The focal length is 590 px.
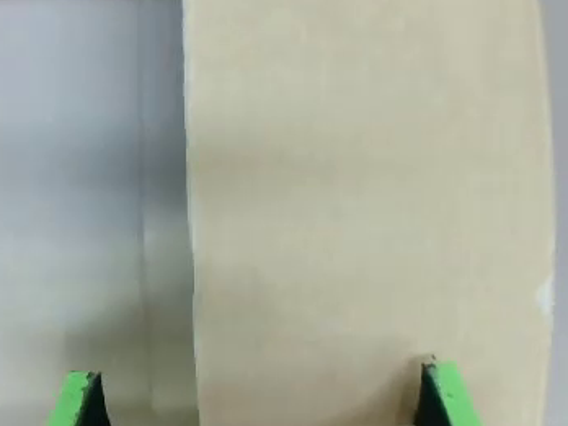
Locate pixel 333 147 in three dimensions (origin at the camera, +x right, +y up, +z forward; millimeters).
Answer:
(11, 15, 131)

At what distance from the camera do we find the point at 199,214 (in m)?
0.116

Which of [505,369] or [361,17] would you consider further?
[505,369]

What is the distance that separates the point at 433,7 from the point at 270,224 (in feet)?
0.244

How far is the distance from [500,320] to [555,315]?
171mm

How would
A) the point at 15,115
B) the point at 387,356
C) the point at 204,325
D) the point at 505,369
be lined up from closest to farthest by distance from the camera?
the point at 204,325 → the point at 387,356 → the point at 505,369 → the point at 15,115

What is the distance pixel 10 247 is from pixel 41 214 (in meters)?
0.020

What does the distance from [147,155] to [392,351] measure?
0.478 ft

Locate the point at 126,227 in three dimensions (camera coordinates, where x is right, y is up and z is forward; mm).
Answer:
(-66, -6, 242)

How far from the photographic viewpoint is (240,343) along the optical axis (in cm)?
12.2

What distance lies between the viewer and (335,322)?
13.2 cm

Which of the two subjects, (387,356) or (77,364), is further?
(77,364)

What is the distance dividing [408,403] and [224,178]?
7.5 centimetres

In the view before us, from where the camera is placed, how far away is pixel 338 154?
0.431 feet

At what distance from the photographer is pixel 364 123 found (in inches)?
5.31

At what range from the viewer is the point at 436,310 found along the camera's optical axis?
14.7 cm

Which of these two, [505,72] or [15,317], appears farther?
[15,317]

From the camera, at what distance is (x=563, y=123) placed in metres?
0.305

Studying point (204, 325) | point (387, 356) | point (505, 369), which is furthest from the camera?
point (505, 369)

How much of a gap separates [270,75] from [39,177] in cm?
14.8

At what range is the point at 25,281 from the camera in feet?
0.759

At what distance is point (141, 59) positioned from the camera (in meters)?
0.241

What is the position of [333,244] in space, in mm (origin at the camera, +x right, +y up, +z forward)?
(11, -7, 131)
